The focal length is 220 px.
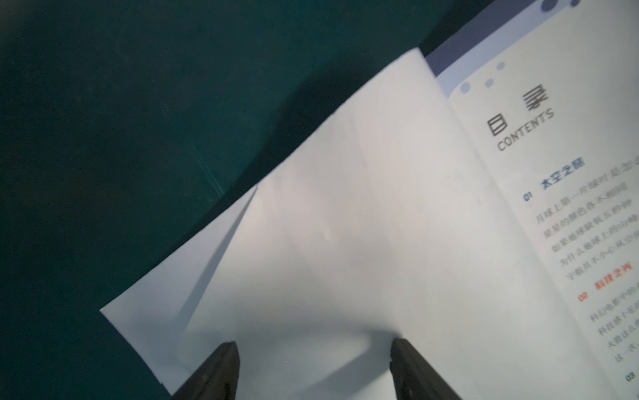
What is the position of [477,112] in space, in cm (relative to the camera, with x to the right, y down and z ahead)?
(6.1, -3.3, 8.5)

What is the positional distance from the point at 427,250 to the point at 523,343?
5.8cm

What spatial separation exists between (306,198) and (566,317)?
12.0 cm

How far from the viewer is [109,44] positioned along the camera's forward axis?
0.303ft

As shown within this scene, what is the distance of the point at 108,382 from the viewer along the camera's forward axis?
4.14 inches

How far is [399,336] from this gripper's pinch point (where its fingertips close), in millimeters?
35

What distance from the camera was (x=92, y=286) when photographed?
0.332 feet

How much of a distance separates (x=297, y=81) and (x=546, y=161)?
0.345ft

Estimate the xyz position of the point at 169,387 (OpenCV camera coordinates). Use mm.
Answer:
(-69, 79, 104)

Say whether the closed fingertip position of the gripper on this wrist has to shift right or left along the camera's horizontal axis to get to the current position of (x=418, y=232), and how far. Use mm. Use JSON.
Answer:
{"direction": "right", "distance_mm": 39}

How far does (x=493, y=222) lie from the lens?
86mm

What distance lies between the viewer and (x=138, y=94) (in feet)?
0.31

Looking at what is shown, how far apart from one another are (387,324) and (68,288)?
0.14 meters

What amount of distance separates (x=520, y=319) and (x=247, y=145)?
0.440ft

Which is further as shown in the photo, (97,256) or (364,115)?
(97,256)

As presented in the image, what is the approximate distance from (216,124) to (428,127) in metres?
0.09

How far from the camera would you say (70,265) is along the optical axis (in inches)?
3.93

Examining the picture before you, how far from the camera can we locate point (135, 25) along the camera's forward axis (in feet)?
0.30

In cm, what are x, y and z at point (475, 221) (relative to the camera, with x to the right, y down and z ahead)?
(6.0, 0.5, 8.5)

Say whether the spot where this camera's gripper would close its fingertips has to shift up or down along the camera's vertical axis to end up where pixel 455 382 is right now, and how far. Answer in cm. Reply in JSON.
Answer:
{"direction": "down", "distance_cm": 2.1}

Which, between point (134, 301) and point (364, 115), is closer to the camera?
point (364, 115)

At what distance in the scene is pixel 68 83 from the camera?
0.305ft

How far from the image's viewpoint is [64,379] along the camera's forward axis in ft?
0.34

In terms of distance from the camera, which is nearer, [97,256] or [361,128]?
[361,128]

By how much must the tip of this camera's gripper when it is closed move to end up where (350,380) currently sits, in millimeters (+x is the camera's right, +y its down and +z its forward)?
(15, 21, 3)
